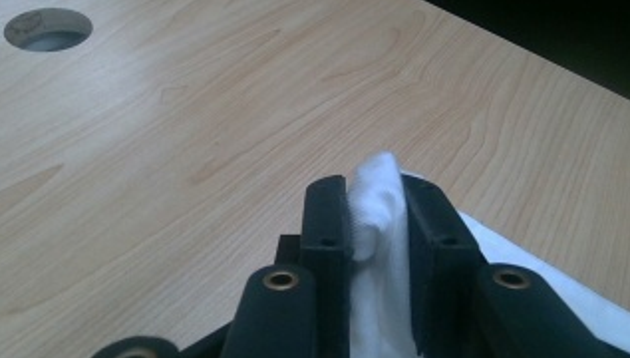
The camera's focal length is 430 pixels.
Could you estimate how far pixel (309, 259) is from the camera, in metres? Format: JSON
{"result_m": 0.079}

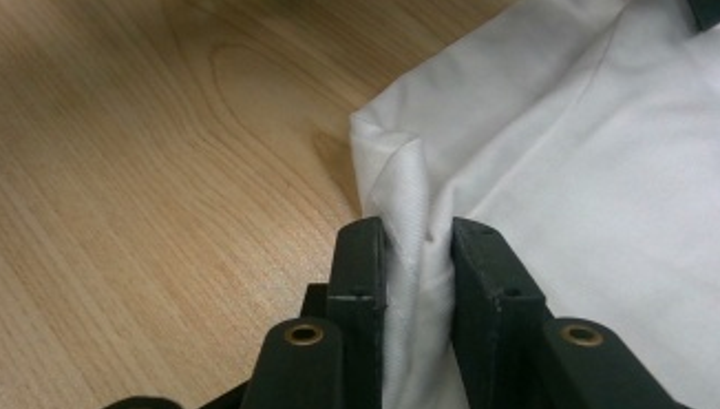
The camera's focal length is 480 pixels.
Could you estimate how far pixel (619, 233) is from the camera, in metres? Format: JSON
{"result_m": 0.107}

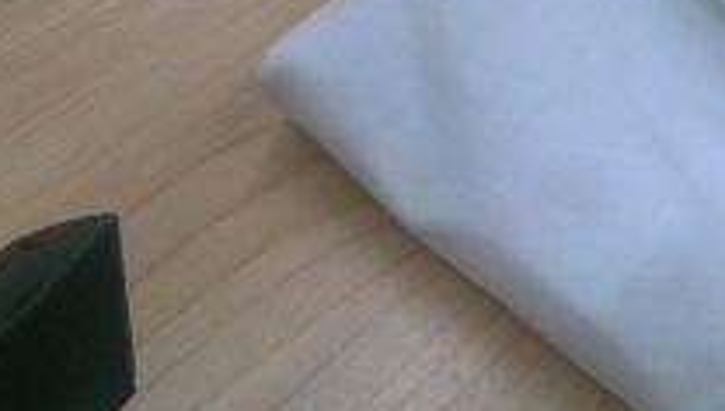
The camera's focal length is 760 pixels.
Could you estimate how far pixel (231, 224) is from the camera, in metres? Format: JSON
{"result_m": 0.150}

